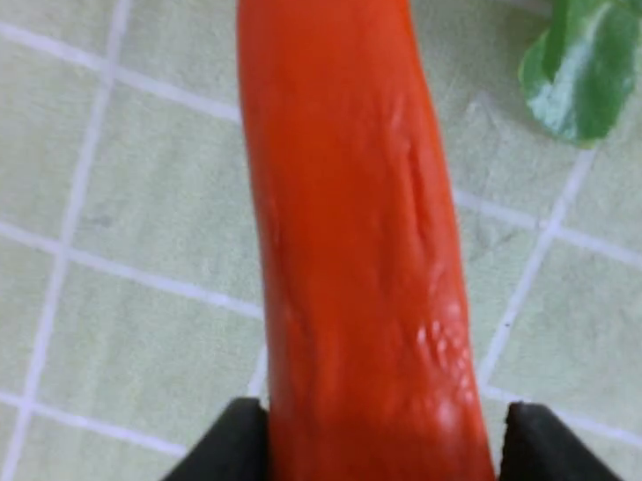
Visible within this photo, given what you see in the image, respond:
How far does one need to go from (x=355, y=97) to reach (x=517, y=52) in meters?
0.08

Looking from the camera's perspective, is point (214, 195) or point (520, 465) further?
point (214, 195)

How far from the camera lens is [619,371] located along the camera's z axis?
17.4cm

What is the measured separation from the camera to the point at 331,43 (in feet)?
0.29

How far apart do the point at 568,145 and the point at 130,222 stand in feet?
0.30

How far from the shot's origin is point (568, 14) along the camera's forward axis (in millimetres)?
145

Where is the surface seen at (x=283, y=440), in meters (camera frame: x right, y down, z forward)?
(-0.004, 0.024, 0.094)

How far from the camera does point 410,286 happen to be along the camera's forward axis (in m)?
0.09

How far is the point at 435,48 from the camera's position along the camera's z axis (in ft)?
0.51

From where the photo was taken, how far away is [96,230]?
171 millimetres

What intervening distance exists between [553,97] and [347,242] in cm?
8.2

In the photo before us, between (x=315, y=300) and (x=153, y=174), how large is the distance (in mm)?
87

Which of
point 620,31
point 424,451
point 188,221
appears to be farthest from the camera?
point 188,221

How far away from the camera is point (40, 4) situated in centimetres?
15.7

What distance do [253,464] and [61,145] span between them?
9.2 centimetres

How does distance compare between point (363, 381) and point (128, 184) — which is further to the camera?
point (128, 184)

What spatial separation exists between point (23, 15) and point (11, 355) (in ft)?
0.24

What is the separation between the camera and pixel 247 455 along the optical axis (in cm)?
9.7

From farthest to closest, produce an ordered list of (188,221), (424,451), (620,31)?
(188,221), (620,31), (424,451)

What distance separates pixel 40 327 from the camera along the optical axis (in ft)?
0.59

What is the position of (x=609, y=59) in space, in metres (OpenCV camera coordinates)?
(0.055, -0.034, 0.149)

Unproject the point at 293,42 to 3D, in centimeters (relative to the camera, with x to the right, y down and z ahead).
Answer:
(-0.3, -2.2, 8.9)

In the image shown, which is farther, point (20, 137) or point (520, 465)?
point (20, 137)
